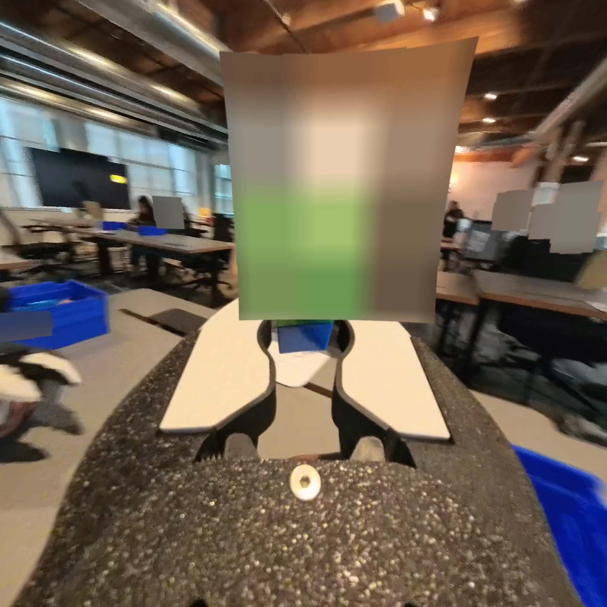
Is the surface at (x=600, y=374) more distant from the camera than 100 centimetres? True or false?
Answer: true
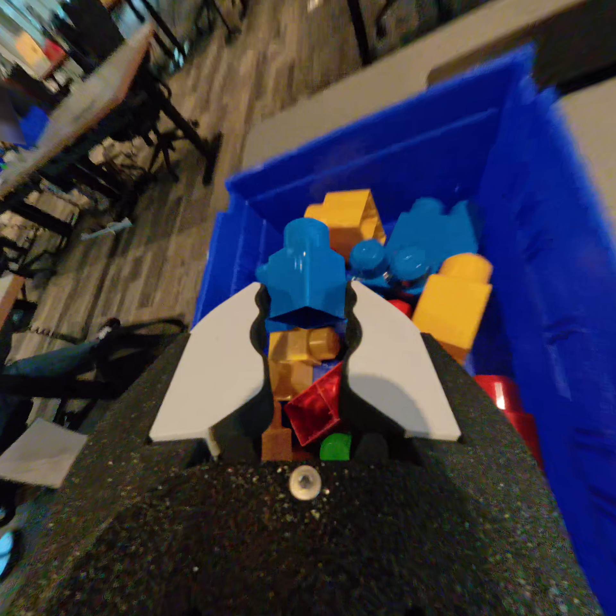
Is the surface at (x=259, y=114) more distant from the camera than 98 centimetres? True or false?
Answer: true
